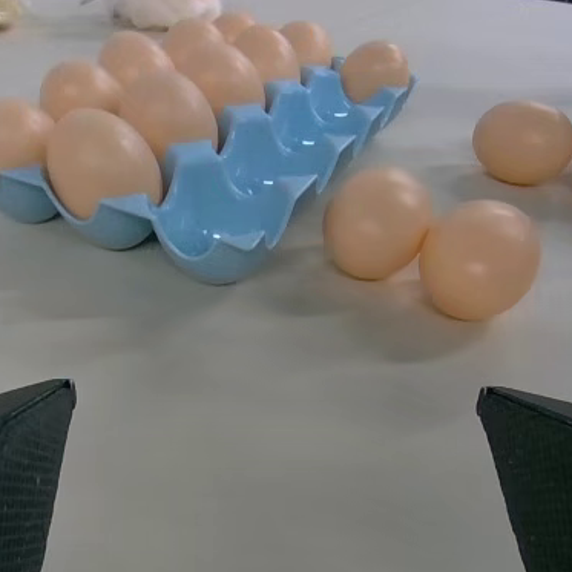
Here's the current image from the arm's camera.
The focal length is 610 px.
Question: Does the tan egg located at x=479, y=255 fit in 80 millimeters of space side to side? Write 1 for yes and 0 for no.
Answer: 1

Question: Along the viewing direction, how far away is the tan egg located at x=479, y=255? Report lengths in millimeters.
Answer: approximately 194 millimeters

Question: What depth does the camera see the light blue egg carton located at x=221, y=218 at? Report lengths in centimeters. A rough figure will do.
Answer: approximately 22 centimeters

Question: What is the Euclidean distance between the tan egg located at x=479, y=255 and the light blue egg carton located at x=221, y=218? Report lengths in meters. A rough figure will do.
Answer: approximately 0.09 meters

